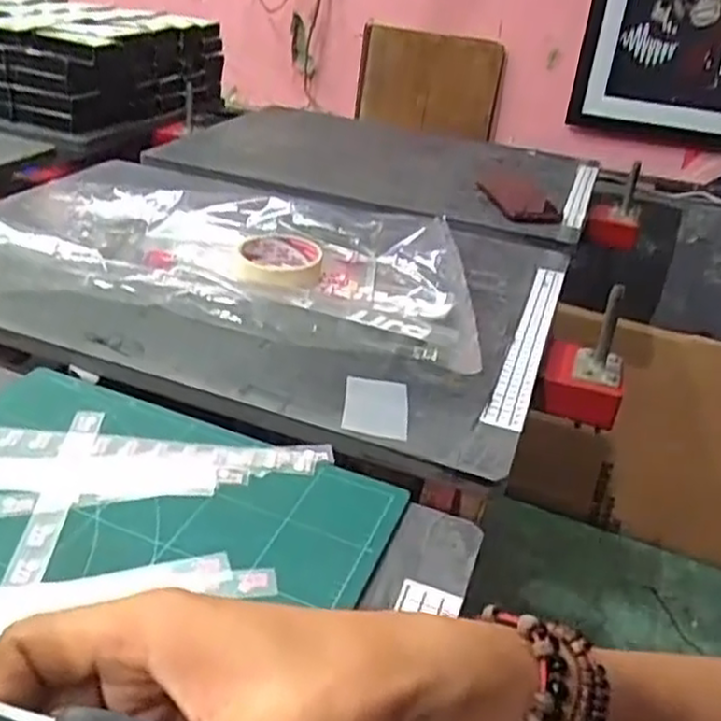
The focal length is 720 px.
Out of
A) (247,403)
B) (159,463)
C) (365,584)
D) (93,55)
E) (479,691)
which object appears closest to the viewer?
(479,691)

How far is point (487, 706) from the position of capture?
0.871 ft

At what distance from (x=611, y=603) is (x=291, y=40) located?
1.562 m

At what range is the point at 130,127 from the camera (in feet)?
4.016

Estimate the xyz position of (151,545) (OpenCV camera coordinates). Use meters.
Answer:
(-0.117, 0.103, 0.406)

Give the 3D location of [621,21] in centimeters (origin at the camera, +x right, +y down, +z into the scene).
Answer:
(54.6, -70.9, 148.9)

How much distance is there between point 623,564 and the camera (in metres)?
1.715

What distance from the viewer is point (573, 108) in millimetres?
1613

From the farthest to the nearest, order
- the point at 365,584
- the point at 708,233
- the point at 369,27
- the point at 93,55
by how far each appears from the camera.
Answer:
the point at 369,27 > the point at 708,233 > the point at 93,55 > the point at 365,584

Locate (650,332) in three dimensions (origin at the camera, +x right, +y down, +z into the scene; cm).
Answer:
(63.1, -6.3, 158.2)

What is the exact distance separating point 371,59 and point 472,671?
178.1cm

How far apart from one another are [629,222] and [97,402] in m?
0.864

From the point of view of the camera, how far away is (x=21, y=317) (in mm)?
610

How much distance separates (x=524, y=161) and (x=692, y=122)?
555 millimetres

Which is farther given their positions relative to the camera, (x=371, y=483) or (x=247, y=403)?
(x=247, y=403)

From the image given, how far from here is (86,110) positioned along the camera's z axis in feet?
3.798

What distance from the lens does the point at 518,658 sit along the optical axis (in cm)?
27.2

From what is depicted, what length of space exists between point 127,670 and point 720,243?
62.77 inches

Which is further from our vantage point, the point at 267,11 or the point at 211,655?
the point at 267,11

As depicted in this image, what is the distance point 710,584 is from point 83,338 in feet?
5.043

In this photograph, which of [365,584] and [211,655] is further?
[365,584]

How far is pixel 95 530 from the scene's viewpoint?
41.4 cm

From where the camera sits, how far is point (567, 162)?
1.316m
